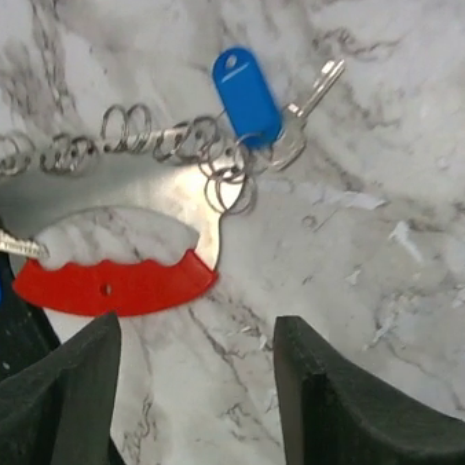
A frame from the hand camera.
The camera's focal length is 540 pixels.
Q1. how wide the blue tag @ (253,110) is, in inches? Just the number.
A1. 0.8

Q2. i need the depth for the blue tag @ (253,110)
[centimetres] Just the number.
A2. 23.8

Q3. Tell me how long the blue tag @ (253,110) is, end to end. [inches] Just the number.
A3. 1.9

